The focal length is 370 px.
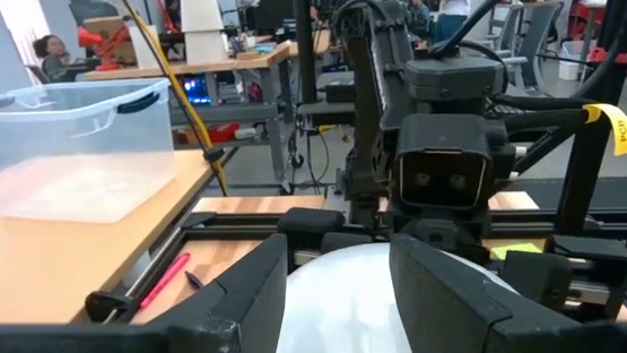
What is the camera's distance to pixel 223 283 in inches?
2.76

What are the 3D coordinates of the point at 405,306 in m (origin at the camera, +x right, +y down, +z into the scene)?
(0.023, 0.033, 0.091)

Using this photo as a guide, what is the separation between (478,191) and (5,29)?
618.0cm

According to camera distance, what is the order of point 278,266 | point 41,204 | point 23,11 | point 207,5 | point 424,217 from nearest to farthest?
1. point 278,266
2. point 424,217
3. point 41,204
4. point 207,5
5. point 23,11

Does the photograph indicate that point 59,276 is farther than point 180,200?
No

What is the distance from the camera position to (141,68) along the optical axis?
6.900ft

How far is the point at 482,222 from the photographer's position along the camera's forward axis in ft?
0.762

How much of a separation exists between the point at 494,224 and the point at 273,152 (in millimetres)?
1933

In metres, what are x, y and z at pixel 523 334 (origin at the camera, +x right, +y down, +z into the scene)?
(0.030, 0.023, 0.052)

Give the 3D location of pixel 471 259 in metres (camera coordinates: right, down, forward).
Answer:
(0.092, 0.048, 0.212)

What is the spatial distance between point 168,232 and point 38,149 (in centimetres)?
29.9

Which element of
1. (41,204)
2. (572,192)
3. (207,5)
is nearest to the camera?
(572,192)

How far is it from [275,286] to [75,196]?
2.787 feet

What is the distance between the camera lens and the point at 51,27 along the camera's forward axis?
4750 millimetres

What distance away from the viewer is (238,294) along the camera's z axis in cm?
6.6

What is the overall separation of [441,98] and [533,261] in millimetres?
131

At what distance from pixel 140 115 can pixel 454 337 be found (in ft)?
2.739

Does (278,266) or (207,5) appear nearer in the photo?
(278,266)

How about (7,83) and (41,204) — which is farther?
(7,83)

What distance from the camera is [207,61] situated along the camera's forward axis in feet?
7.035

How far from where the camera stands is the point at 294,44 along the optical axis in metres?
2.499

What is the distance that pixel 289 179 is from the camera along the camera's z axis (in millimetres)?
2686

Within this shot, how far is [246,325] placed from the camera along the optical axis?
0.059 meters
